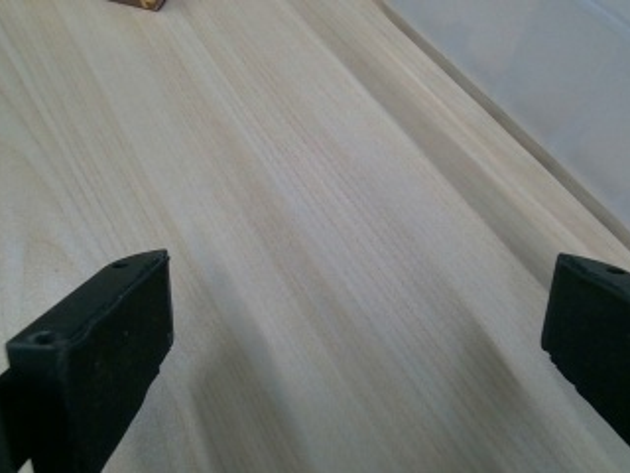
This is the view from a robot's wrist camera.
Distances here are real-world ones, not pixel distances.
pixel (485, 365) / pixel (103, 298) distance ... 92 mm.
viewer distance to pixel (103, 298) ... 67 mm.
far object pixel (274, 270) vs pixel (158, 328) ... Pixel (274, 270).
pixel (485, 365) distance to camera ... 111 mm.
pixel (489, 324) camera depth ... 116 mm.
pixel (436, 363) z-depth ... 111 mm.
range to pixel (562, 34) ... 108 mm.
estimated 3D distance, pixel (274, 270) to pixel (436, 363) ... 50 mm.
